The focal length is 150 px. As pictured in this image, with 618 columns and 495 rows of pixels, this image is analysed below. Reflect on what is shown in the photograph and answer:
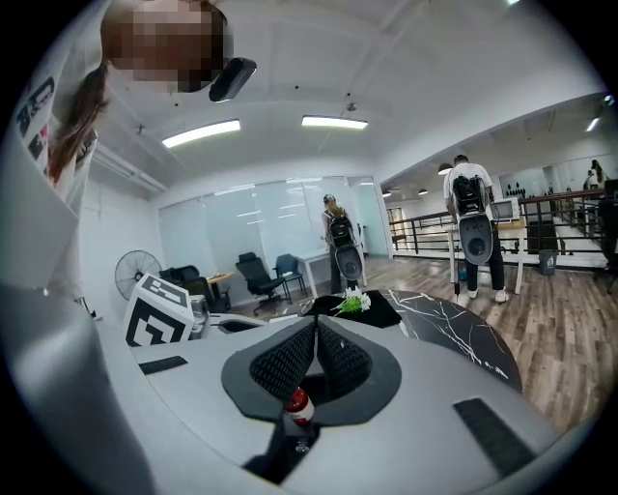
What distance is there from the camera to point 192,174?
2.37 m

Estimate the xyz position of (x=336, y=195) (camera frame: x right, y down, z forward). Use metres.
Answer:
(0.466, -1.188, 3.311)

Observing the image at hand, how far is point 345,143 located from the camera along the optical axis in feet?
10.90

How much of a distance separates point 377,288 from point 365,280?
0.916 ft

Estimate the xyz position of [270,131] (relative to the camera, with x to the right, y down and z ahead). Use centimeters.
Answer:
(-100.7, -251.1, 265.2)

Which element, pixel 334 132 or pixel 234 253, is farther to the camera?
pixel 334 132

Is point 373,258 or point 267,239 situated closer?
point 267,239

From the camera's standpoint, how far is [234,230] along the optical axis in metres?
2.66

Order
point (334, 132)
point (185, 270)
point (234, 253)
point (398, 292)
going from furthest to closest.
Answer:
point (334, 132)
point (234, 253)
point (185, 270)
point (398, 292)

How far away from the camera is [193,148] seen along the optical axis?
228.6cm

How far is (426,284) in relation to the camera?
1.81 meters

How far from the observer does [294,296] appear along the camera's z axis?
2654 millimetres

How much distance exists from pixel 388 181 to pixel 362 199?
869mm

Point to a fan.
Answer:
[138, 273]

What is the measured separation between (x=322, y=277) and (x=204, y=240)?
8.472 feet

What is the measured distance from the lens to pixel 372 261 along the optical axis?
3889 millimetres

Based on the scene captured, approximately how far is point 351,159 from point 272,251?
2998 millimetres

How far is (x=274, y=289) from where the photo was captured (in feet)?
9.23
